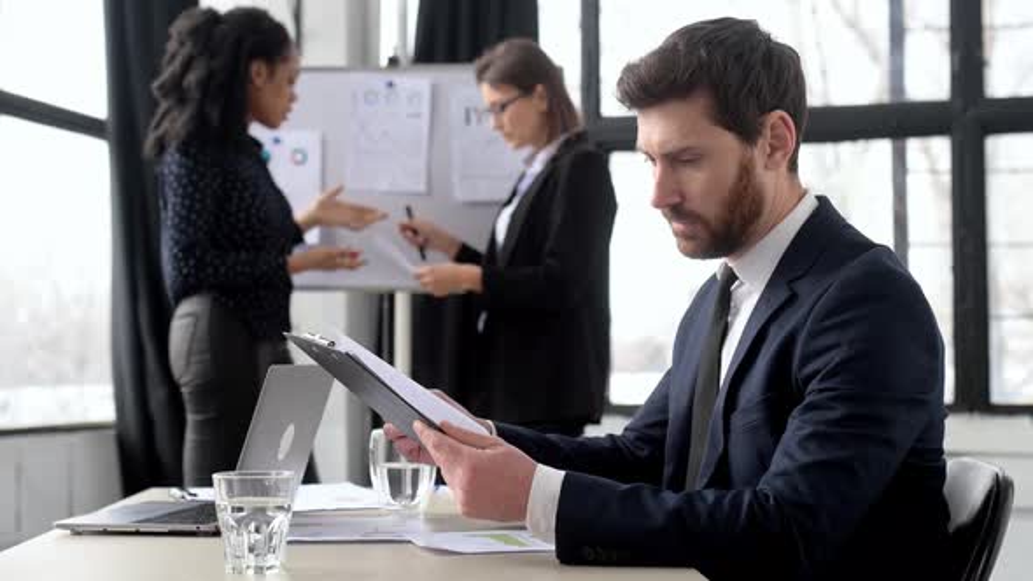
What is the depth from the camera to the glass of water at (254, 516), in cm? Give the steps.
Edge pixels: (254, 471), (254, 574)
True size across the line of sight ≈ 9.7 cm
Size in pixels = 574 - 471 = 103 px
Focal length ≈ 1360 px
Distance from the camera = focal length · true size / size in pixels = 1360 · 9.7 / 103 = 128.1 cm
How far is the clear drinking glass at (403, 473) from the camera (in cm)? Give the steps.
Edge pixels: (382, 429), (382, 502)
True size across the line of sight ≈ 9.3 cm
Size in pixels = 502 - 429 = 73 px
Distance from the camera = focal length · true size / size in pixels = 1360 · 9.3 / 73 = 173.3 cm
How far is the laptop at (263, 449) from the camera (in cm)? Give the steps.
Edge pixels: (74, 533), (311, 364)
True size across the line of sight ≈ 35.3 cm
Size in pixels = √((311 - 74)² + (533 - 364)²) = 291 px
Distance from the camera = focal length · true size / size in pixels = 1360 · 35.3 / 291 = 165.0 cm
